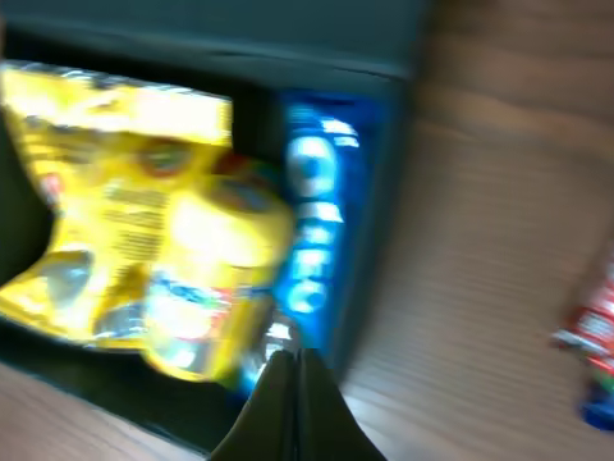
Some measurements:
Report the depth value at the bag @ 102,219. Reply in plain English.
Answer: Measured from the camera, the bag @ 102,219 is 19.5 cm away.
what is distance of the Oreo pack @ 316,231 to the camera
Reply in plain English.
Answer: The Oreo pack @ 316,231 appears at a camera distance of 20.2 cm.
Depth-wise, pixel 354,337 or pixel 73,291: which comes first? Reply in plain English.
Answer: Out of pixel 354,337 and pixel 73,291, closest to the camera is pixel 73,291.
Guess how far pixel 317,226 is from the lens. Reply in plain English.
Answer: As far as I can tell, pixel 317,226 is 20.2 cm from the camera.
